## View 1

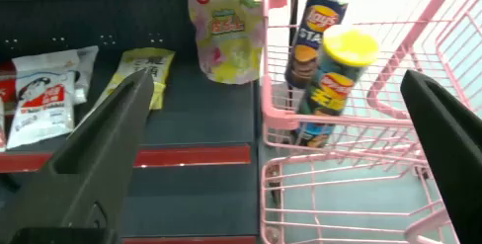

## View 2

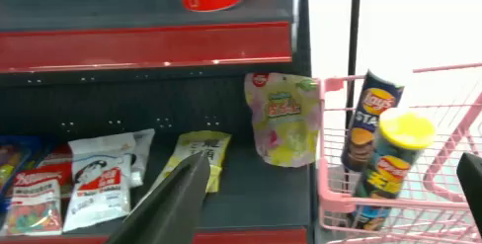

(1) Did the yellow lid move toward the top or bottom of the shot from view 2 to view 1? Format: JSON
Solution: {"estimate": "top"}
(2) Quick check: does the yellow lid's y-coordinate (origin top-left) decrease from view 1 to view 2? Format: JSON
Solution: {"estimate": "no"}
